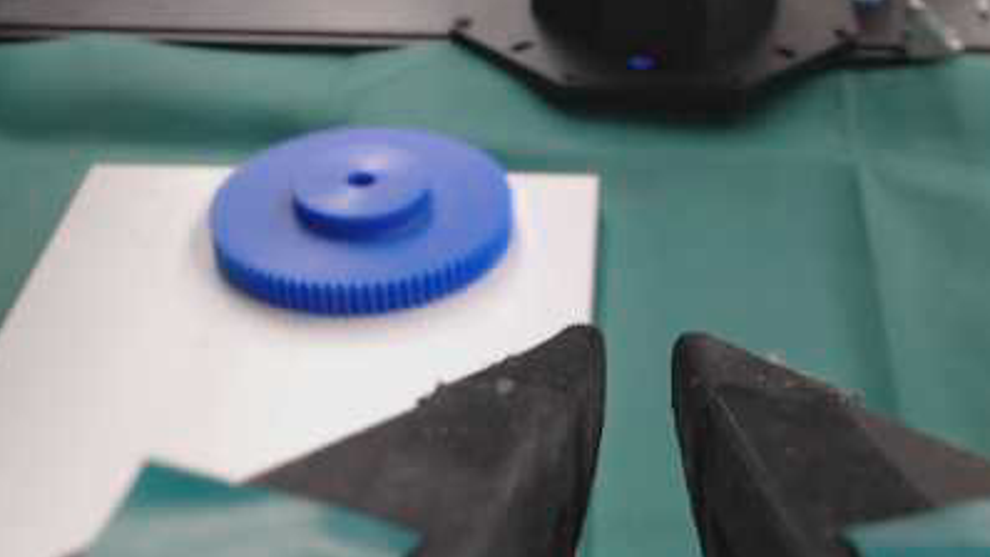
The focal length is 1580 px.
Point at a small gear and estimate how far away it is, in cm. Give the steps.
Location: (346, 222)
Endpoints: (212, 222), (511, 222)
Size in pixels = 511 - 212 = 299 px
Physical size ~ 10.8 cm
Depth = focal length * physical size / size in pixels = 1580 * 10.8 / 299 = 57.1 cm
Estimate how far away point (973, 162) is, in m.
0.641
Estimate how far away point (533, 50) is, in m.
0.675
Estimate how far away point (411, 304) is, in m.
0.560
